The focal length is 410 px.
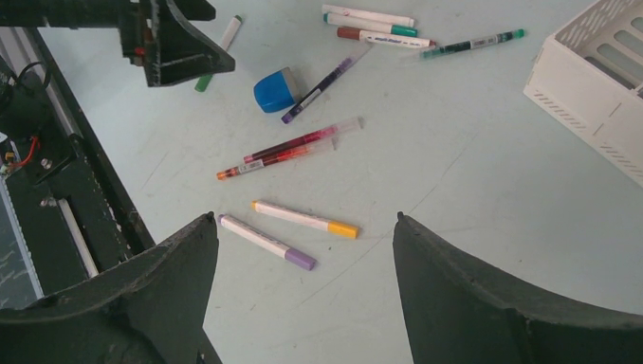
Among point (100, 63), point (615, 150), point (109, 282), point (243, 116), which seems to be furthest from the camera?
point (100, 63)

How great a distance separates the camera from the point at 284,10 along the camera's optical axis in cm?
55.7

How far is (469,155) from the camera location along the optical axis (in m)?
0.433

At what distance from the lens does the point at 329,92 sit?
49.6 centimetres

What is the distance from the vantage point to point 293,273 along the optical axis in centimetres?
42.9

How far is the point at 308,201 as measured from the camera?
0.454m

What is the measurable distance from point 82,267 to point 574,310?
53.2cm

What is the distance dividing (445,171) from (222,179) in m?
0.254

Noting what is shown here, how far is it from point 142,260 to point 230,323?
0.355 meters

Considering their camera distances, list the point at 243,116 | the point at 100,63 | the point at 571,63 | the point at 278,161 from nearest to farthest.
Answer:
the point at 571,63 < the point at 278,161 < the point at 243,116 < the point at 100,63

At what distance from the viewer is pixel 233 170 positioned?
0.478 m

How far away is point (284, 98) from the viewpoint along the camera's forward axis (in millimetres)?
482

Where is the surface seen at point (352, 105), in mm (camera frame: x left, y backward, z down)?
(-36, -484, -90)

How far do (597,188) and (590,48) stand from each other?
15.4cm

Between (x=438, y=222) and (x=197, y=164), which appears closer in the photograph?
(x=438, y=222)

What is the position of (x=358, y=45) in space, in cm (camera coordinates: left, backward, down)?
(-4.5, -51.2, -17.2)

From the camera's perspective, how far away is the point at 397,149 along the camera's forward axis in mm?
453

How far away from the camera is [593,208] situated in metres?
0.391

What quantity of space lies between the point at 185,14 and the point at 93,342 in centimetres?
43.9

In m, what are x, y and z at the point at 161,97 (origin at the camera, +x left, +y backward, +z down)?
(0.220, -0.551, -0.116)

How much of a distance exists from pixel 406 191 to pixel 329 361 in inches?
7.31

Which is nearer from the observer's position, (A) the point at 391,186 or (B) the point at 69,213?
(A) the point at 391,186

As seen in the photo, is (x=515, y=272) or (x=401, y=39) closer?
(x=515, y=272)
